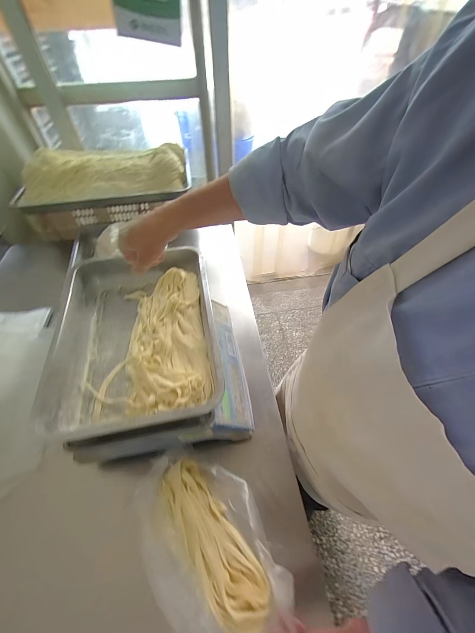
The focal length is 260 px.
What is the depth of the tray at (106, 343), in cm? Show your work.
Edges: (118, 256), (118, 434)
True span ~ 34.9 cm
Apparent span = 434 - 256 = 178 px
Distance = focal length * true span / apparent span = 260 * 34.9 / 178 = 51.0 cm
